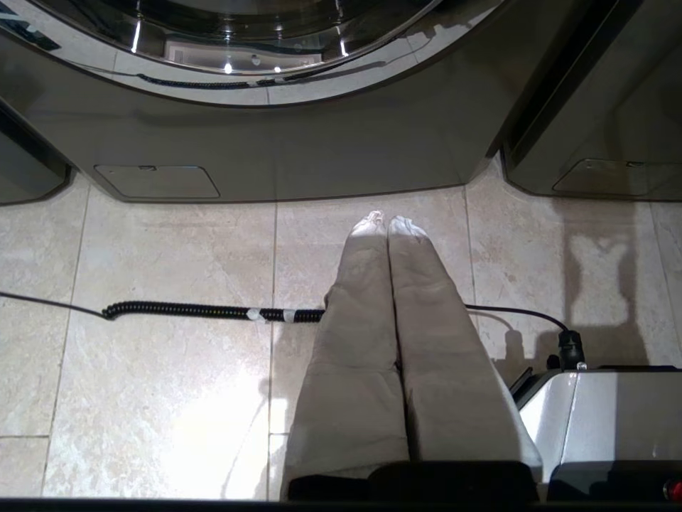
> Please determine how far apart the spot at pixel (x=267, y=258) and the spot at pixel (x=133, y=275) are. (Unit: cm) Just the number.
22.5
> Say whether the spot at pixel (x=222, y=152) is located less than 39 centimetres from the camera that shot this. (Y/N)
N
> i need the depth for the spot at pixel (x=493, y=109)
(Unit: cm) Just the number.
60.2
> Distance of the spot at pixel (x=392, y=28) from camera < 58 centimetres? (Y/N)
Y
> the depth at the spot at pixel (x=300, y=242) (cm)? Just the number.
81.1
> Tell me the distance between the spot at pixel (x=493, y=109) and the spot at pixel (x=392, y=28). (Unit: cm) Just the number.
21.5
